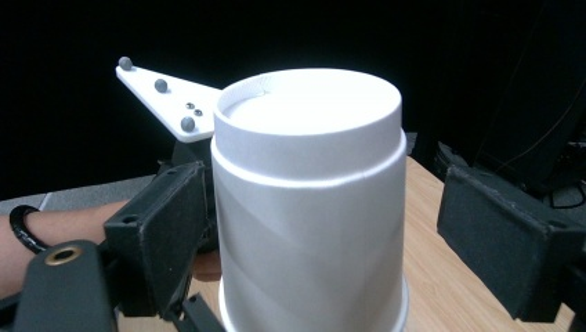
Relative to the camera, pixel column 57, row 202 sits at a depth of 57.3 in.
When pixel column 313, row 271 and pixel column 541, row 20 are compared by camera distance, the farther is pixel column 541, row 20.
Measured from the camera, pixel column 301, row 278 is 3.9 in away.
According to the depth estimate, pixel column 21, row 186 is 44.3 in from the camera.
